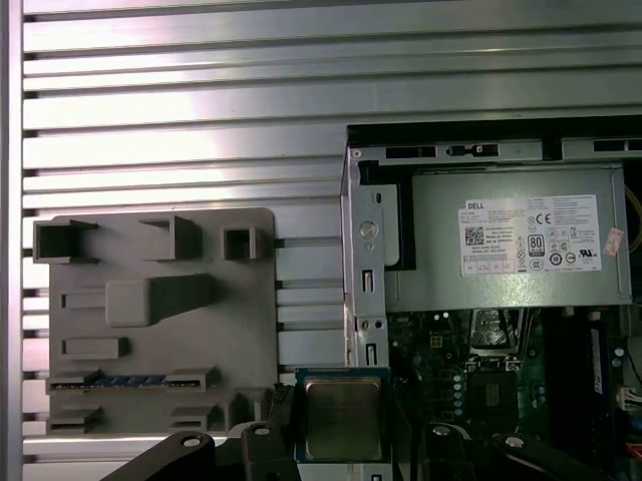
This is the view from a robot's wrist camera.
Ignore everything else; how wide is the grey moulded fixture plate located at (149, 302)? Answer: 21.8 centimetres
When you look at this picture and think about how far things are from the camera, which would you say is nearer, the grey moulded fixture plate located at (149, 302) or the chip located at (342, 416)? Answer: the chip
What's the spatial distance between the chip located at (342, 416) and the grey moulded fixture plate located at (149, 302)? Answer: 14.6 centimetres
